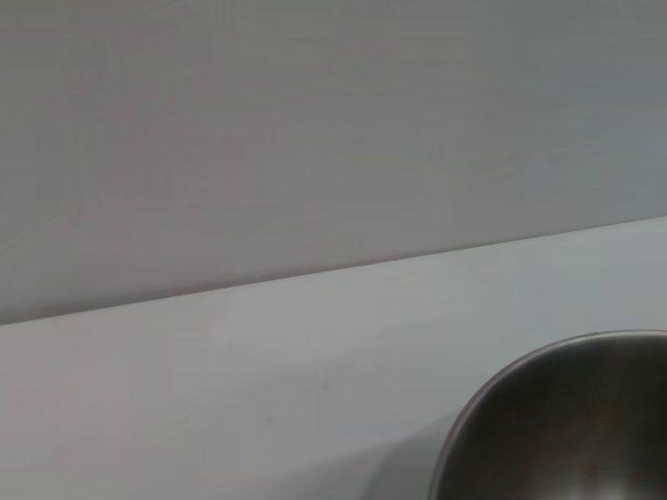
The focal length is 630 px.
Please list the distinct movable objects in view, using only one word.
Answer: Bowl
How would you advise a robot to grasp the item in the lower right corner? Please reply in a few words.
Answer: Grip it gently by the rim.
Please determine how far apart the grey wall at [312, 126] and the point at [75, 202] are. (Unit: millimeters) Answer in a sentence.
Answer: From the grey wall at [312, 126] to the point at [75, 202] it is 130 mm.
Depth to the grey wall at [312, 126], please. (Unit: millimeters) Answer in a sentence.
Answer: The range from the camera to the grey wall at [312, 126] is 341 mm.
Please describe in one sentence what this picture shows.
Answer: The picture shows part of a dark, rounded metallic object with a smooth rim, resting on a white surface in front of a plain grey backdrop.
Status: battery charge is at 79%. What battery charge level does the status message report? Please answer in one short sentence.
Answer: The battery charge is reported as 79%.
